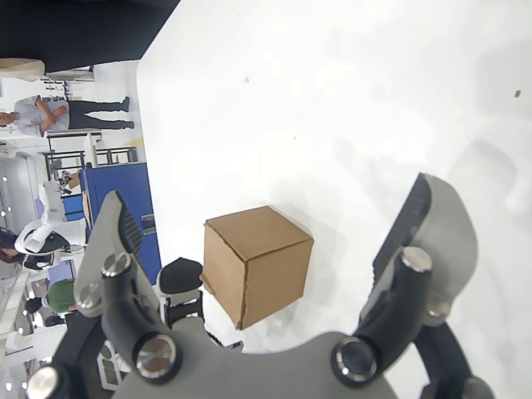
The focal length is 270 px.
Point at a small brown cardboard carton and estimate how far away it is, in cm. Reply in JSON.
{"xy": [256, 252], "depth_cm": 23.4}
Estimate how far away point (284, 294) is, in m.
0.267
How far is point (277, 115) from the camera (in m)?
0.284
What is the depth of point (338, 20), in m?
0.214
